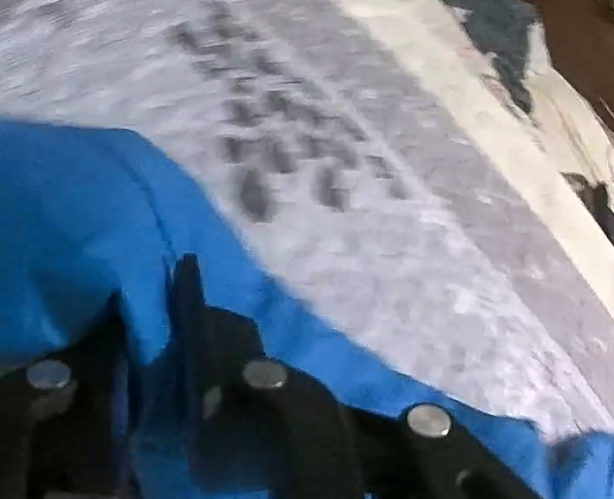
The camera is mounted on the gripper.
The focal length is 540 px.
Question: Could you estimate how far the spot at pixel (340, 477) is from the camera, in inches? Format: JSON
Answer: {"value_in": 2.6}

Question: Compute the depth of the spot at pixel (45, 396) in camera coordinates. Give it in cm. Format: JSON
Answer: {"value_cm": 6.9}

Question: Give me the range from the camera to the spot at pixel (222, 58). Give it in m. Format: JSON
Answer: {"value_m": 0.314}

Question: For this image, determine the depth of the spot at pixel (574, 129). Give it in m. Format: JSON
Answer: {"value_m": 2.104}

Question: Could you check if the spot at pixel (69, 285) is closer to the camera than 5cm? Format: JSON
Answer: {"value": false}

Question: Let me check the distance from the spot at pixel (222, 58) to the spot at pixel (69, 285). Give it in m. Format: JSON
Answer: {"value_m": 0.257}

